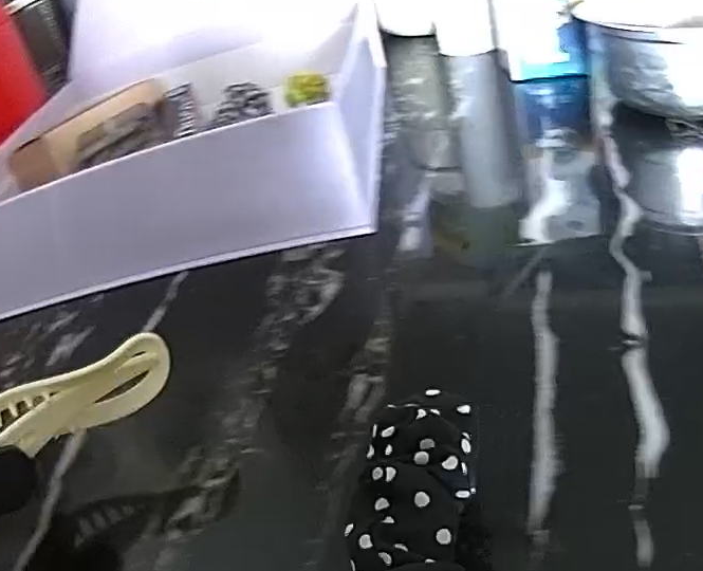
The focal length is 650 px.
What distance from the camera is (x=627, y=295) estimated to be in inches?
8.00

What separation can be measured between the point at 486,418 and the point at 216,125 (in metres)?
0.242

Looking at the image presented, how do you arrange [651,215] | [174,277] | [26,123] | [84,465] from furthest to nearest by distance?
[26,123] > [174,277] > [651,215] > [84,465]

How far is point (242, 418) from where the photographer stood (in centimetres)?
19.8

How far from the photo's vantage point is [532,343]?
195 millimetres

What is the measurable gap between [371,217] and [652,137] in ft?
0.477

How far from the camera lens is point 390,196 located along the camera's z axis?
28.9 cm

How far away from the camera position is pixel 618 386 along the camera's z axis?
6.80 inches

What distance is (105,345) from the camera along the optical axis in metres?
0.252

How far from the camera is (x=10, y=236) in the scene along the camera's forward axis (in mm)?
272

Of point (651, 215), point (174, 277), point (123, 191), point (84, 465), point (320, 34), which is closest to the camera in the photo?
point (84, 465)

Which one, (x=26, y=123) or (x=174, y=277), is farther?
(x=26, y=123)

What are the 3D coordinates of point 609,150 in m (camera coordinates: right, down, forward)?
(0.118, -0.068, 0.286)

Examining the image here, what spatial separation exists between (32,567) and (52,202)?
0.155m

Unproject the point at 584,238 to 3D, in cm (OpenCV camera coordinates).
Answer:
(8.6, -2.0, 23.3)

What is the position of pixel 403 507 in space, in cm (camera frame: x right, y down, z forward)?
(1.0, 4.1, 11.6)

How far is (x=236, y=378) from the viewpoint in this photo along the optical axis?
0.705 ft

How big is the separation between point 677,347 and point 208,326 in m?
0.165

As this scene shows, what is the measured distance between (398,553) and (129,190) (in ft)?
0.656

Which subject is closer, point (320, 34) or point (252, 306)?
point (252, 306)

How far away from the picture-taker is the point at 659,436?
0.512ft

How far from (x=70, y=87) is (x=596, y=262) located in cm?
39.5

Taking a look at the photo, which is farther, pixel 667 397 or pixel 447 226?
pixel 447 226
